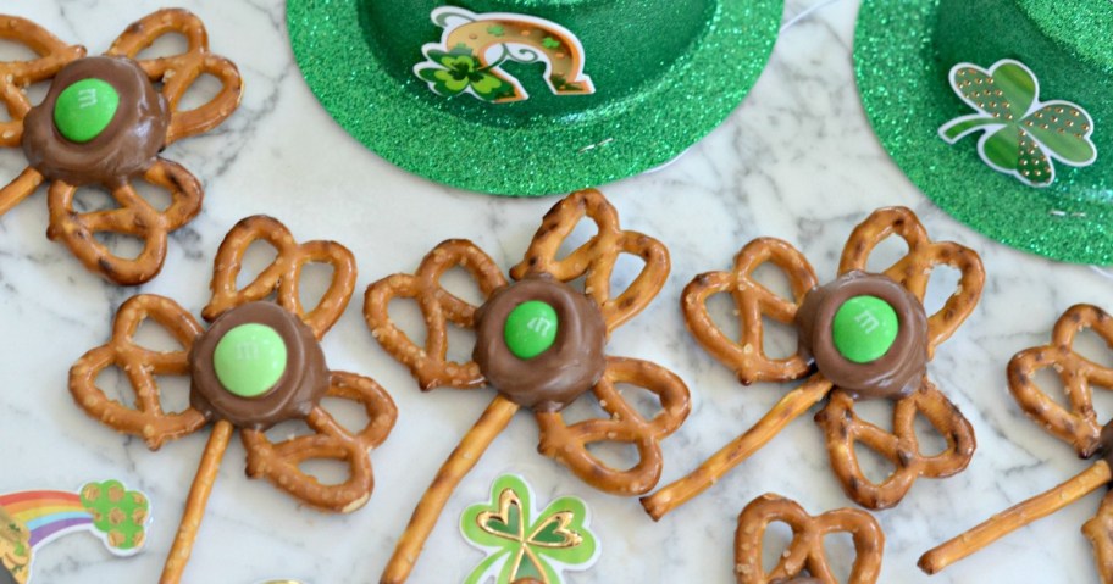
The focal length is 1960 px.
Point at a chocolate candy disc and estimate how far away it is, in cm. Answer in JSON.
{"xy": [97, 123], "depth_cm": 38.2}
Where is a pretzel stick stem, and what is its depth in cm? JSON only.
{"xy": [737, 449], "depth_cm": 37.4}
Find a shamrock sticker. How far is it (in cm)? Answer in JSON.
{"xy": [1019, 122], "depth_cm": 39.7}
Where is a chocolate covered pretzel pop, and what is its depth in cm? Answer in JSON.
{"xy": [842, 354], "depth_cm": 37.7}
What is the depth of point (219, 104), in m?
0.396
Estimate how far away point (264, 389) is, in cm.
36.3
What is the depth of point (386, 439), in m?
0.373
